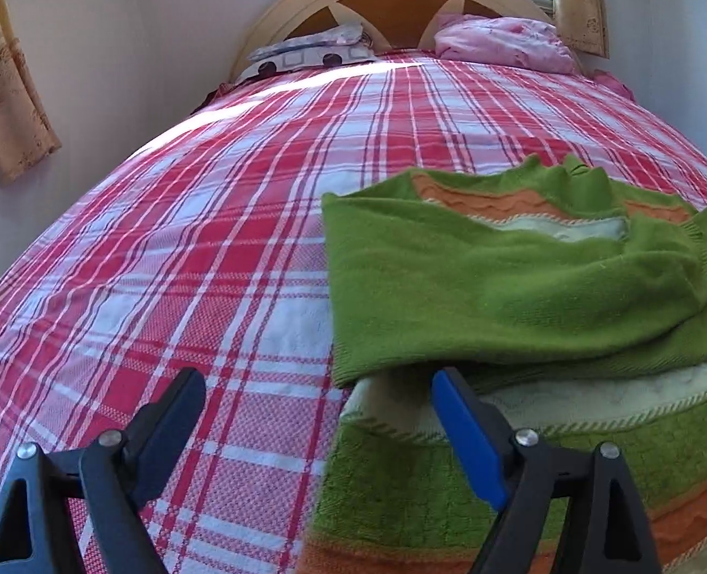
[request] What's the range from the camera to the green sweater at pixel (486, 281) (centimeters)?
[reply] Its depth is about 17.0 centimeters.
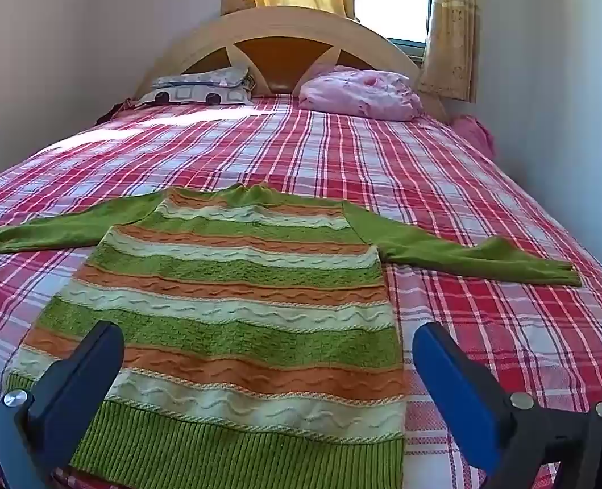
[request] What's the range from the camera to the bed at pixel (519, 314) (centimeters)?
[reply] Its depth is about 39.0 centimeters.
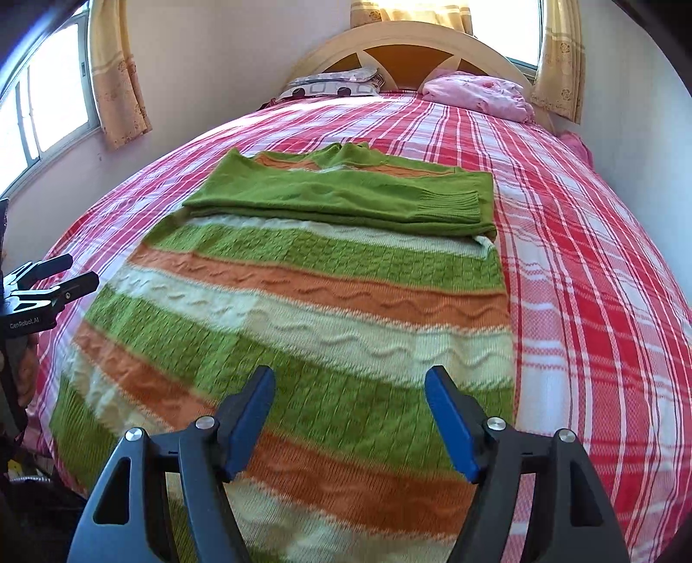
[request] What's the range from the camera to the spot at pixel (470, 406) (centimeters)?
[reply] Its depth is about 8.1 centimeters.
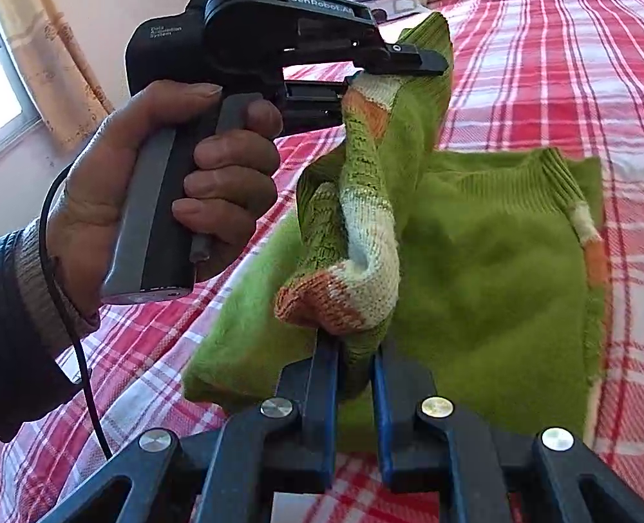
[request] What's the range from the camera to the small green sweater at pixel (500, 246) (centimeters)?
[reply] Its depth is about 21.7 centimeters.
